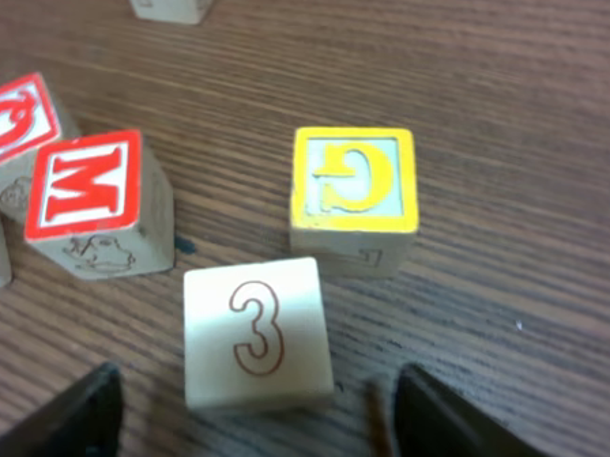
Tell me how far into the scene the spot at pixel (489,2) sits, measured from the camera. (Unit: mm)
about 182 millimeters
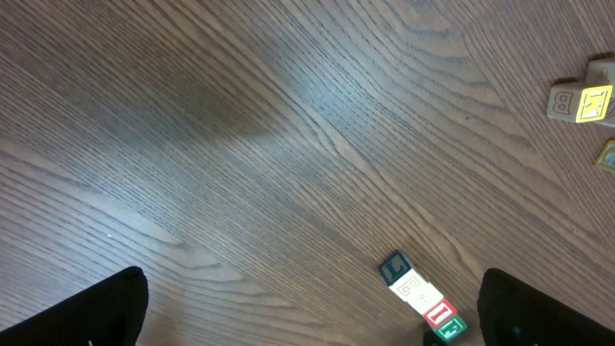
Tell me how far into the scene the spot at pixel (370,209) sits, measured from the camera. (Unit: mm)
about 304 millimeters
